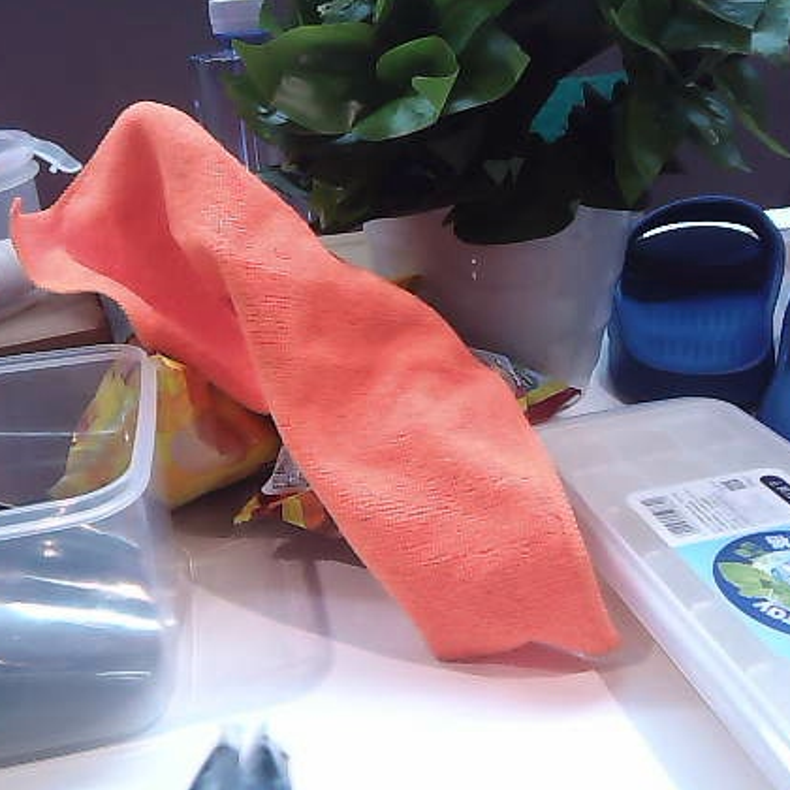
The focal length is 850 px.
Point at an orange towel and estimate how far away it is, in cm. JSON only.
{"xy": [412, 441], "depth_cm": 33.0}
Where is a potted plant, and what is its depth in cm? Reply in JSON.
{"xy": [442, 102], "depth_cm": 31.7}
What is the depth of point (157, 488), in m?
0.32
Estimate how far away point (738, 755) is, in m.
0.28
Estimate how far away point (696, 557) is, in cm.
31.7
